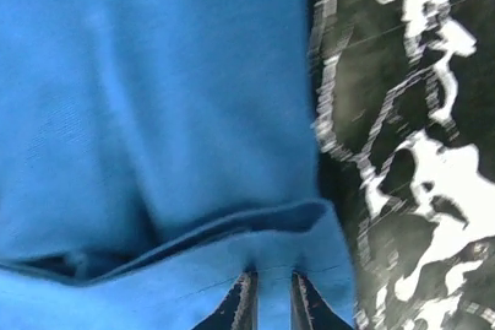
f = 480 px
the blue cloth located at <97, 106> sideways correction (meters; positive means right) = -0.052
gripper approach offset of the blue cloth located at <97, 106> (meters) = 0.036
